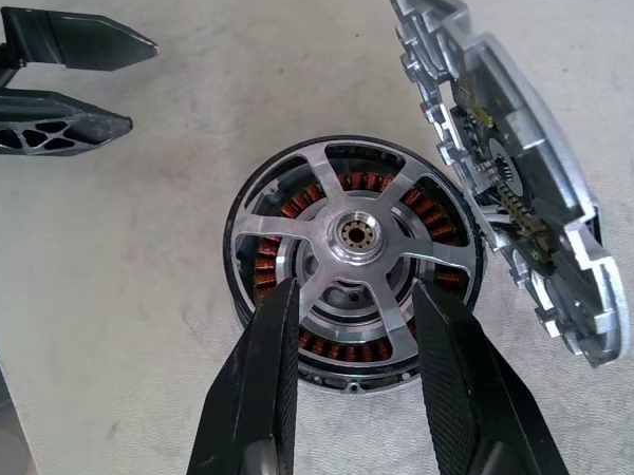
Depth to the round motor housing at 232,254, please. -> Roughly 13.1cm.
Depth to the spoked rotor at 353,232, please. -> Roughly 12.6cm.
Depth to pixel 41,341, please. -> Roughly 19.2cm.
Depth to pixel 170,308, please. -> Roughly 18.7cm.
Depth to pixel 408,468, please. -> Roughly 14.4cm.
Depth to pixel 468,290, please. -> Roughly 12.4cm.
